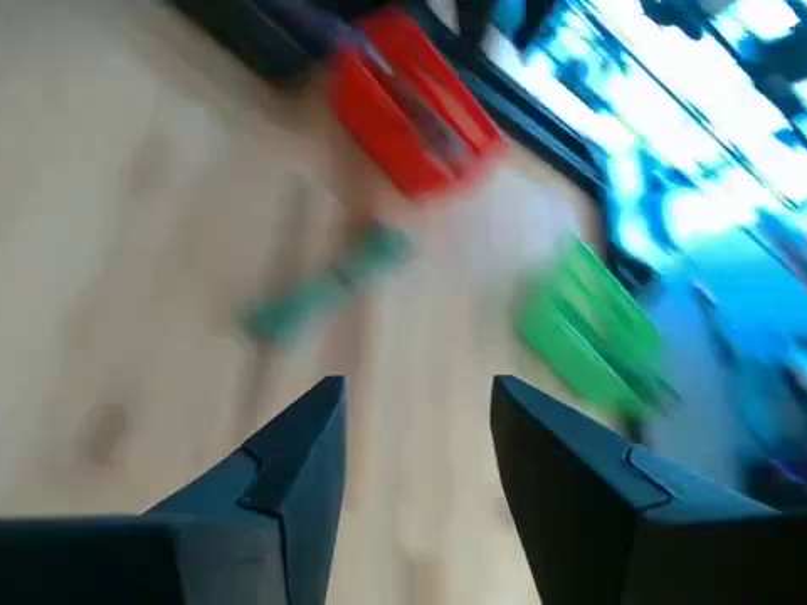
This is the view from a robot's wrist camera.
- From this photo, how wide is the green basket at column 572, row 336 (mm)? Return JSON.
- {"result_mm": 163}
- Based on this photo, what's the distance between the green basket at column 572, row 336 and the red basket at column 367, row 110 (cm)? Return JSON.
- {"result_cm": 26.6}
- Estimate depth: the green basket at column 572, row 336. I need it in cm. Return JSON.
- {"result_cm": 48.6}
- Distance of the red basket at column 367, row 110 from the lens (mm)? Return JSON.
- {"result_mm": 451}
